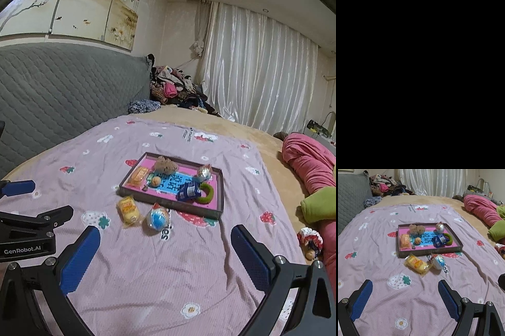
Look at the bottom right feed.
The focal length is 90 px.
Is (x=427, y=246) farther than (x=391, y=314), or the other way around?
(x=427, y=246)

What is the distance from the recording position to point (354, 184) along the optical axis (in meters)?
0.741

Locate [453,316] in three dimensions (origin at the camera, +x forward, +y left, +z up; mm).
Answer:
(71, -32, -59)

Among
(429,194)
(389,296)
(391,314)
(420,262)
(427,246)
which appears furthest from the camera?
(429,194)

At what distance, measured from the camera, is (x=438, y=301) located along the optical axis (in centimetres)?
25.2

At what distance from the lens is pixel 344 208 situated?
0.598 m

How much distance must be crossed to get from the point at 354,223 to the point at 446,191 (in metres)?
2.805

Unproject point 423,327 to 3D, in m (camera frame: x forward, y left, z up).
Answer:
(0.195, -0.014, -0.197)

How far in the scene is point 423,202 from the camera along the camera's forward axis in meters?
1.112

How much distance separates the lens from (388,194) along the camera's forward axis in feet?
5.070

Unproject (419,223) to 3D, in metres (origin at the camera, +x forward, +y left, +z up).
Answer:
(0.560, 0.009, 0.173)

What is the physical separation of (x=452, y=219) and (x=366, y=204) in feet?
3.545

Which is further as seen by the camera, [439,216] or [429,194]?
[429,194]

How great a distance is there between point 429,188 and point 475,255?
2.555 meters

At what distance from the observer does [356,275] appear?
285 millimetres

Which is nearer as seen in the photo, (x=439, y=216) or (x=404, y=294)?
(x=404, y=294)

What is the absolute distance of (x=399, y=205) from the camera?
0.899m

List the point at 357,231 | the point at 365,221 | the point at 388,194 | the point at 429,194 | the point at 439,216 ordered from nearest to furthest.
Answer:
the point at 357,231, the point at 365,221, the point at 439,216, the point at 388,194, the point at 429,194

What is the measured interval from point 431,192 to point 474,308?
288.5 cm

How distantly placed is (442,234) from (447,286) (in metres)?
0.385

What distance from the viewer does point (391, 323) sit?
19.6cm

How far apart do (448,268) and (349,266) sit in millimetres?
401

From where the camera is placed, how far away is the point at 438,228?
514 millimetres
